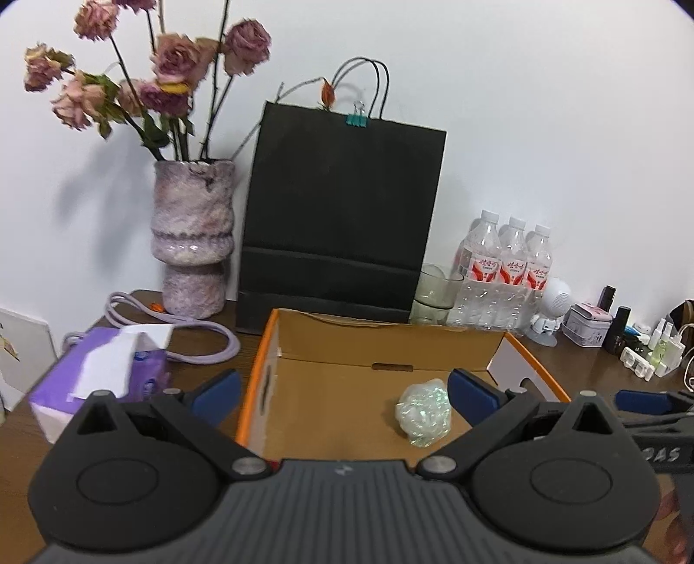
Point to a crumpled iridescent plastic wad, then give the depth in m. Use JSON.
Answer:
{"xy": [423, 414], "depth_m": 0.296}

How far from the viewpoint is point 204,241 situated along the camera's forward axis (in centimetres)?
42.6

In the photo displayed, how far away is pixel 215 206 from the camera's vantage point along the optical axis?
1.374 ft

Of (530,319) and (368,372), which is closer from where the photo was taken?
(368,372)

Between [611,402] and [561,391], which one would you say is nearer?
[561,391]

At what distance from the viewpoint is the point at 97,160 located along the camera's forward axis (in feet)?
1.51

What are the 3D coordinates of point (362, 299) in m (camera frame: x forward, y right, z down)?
(0.471, 0.026, 0.012)

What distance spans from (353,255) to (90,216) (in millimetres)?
546

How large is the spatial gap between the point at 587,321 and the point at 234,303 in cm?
74.4

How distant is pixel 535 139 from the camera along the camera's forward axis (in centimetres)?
49.8

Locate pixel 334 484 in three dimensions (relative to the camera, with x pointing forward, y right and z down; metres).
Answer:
(0.054, -0.002, 0.036)

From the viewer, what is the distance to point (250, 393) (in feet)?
0.80

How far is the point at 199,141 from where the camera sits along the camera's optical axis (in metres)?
0.47

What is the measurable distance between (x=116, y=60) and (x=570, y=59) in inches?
36.34

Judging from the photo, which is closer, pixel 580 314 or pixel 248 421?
pixel 248 421

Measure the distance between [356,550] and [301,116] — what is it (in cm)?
44.5

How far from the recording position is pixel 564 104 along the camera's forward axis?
18.41 inches

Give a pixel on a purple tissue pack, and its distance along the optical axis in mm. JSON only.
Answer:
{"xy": [103, 382], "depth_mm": 196}

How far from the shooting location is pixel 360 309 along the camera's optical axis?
476 mm

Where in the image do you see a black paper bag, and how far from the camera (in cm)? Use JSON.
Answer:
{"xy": [343, 217], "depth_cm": 43.1}
